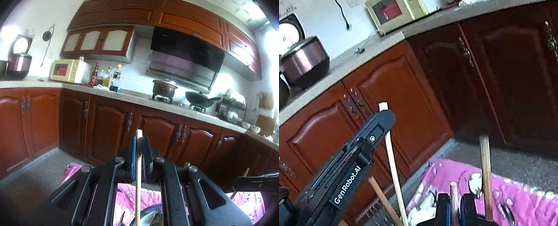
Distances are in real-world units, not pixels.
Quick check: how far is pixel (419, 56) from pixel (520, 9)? around 26.1 inches
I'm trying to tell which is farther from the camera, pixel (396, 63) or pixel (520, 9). pixel (396, 63)
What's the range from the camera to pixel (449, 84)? around 50.0 inches
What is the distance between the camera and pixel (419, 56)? around 51.3 inches
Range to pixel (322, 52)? around 45.3 inches
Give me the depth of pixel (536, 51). around 31.0 inches
